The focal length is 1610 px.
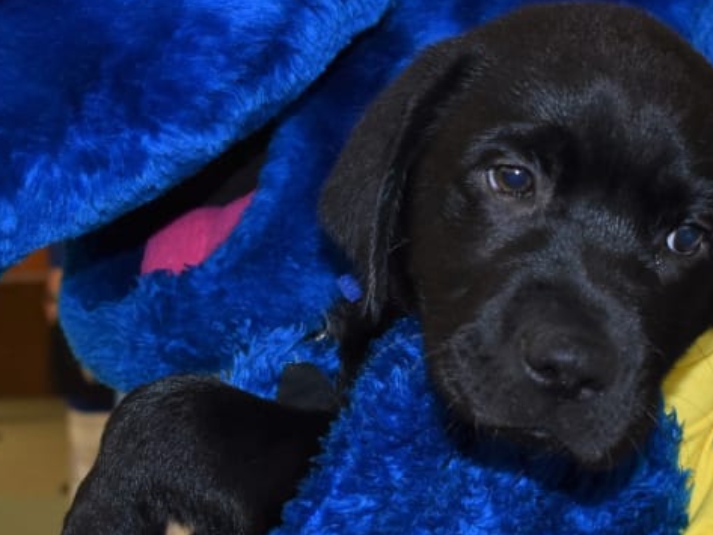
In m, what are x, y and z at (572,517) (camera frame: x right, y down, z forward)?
(0.12, 0.13, 0.87)

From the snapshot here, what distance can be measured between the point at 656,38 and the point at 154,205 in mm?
364

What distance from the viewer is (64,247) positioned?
3.87ft

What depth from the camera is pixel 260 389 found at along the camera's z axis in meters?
1.01

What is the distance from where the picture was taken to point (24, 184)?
2.92 feet

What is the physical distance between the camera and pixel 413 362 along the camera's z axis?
927 millimetres

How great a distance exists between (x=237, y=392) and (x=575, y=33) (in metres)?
0.29

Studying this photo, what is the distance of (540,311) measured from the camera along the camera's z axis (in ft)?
2.78

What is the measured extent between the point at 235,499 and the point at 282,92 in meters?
0.24

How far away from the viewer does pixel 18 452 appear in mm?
10127

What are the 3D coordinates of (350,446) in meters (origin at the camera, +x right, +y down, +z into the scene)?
(0.00, 0.10, 0.90)

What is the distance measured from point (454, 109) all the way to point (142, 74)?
178 mm

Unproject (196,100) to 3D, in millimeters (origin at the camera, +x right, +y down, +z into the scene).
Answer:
(-87, -92, 885)

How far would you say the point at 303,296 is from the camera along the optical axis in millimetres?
1011

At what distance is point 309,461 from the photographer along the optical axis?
0.96 metres

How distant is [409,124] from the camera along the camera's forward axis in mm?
919

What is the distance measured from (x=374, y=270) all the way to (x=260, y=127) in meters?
0.12

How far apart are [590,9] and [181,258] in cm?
32
